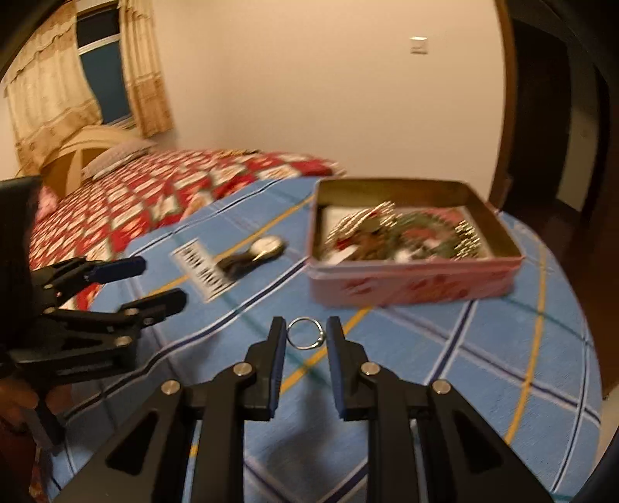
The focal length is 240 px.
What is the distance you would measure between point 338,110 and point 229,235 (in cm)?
131.9

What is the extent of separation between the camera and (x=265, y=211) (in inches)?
12.40

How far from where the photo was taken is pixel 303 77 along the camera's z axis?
1166mm

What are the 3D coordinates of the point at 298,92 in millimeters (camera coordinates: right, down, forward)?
(-28, -1132, 1265)

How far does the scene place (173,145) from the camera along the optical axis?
1886 millimetres

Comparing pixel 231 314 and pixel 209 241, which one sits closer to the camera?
pixel 231 314

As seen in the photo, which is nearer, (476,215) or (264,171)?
(476,215)

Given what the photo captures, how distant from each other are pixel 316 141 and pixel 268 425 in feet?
5.307

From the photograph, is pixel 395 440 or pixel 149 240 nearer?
pixel 395 440

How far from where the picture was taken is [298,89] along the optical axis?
1248mm

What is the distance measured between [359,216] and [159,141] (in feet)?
7.825

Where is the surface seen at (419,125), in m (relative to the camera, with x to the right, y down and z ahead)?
(0.618, -0.728, 0.979)

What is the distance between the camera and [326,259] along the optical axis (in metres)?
0.237

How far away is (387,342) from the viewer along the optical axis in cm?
16.4

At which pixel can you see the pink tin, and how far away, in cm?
[410, 286], 17.3 cm

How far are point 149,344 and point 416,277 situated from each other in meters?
0.233

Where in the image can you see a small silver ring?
(306, 333)

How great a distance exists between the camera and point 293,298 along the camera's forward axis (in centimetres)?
20.9

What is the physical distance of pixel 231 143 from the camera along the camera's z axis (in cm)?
196.2
